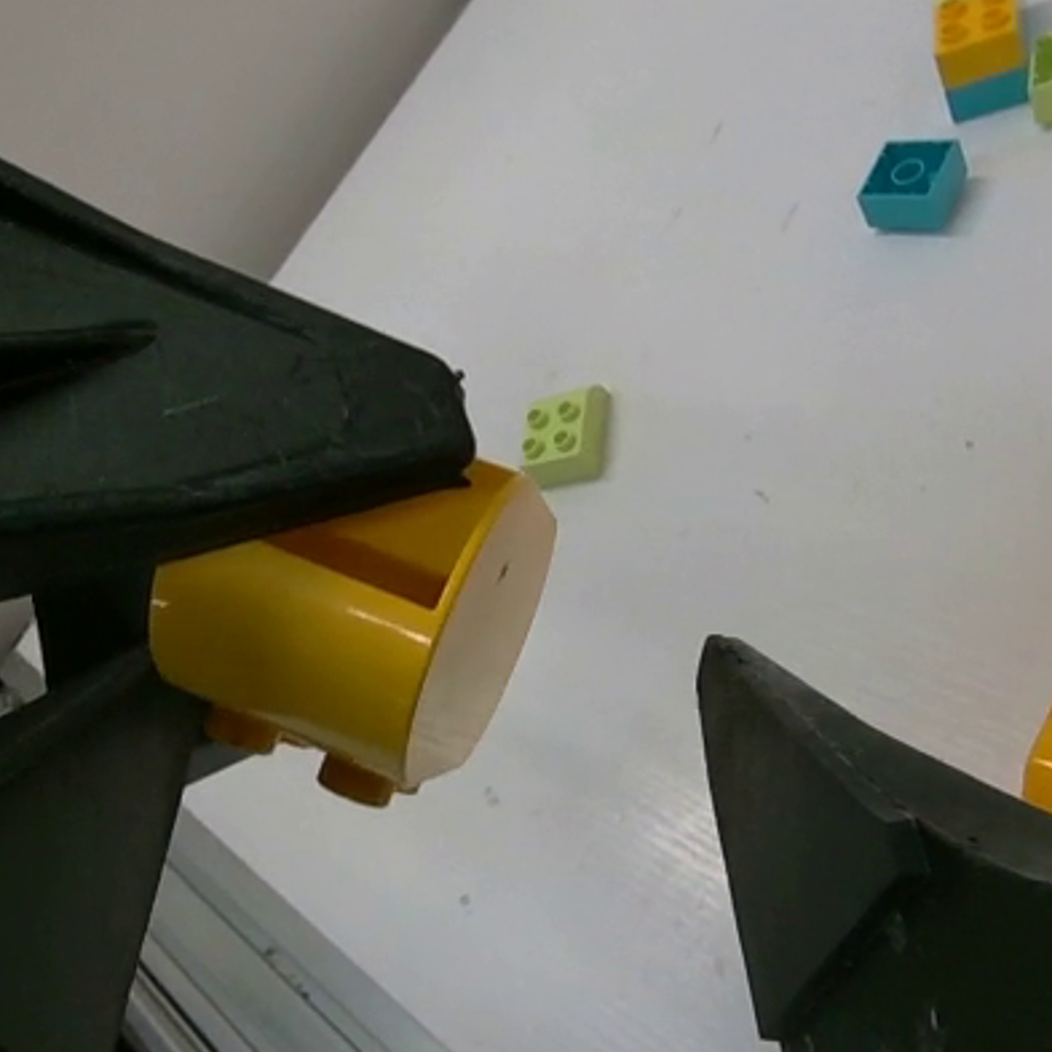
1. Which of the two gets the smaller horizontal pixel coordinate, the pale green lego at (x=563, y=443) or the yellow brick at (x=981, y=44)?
the pale green lego
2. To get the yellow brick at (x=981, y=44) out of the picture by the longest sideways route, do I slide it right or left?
left
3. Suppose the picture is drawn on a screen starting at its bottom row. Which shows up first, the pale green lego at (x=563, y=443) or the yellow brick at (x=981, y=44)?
the pale green lego
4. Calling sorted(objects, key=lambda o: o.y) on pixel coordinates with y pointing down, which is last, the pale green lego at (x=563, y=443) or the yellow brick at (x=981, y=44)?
the pale green lego
